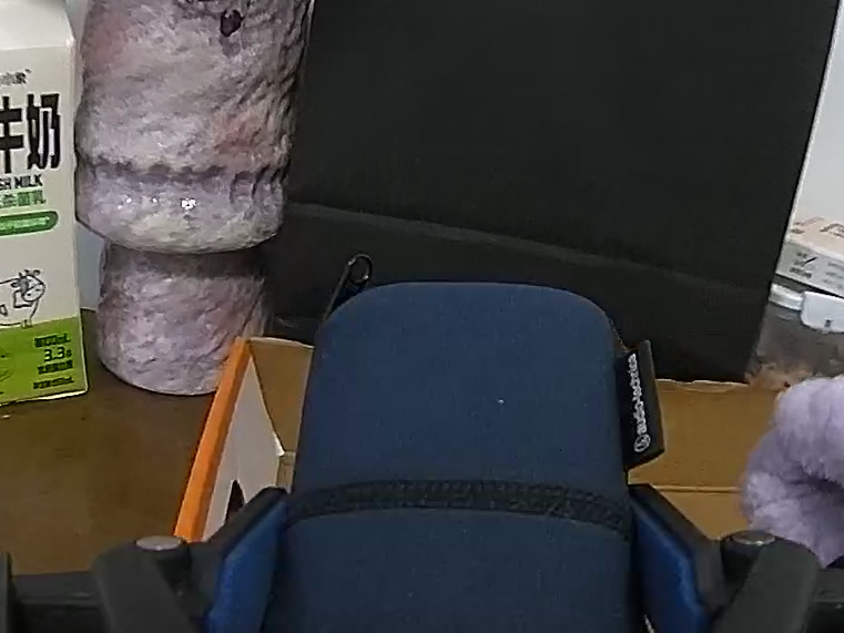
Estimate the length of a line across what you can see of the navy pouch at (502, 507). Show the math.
True size ≈ 5.8 cm
Opposite edges: (286, 509), (629, 507)
Apparent size = √((629 - 286)² + (509 - 507)²) = 343 px
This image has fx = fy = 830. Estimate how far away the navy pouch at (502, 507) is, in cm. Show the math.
Depth = focal length × true size / apparent size = 830 × 5.8 / 343 = 14.0 cm
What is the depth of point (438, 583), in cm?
12.0
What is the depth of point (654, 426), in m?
0.151
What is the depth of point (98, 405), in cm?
43.3
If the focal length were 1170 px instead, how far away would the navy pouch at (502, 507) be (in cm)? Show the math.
Depth = focal length × true size / apparent size = 1170 × 5.8 / 343 = 19.8 cm
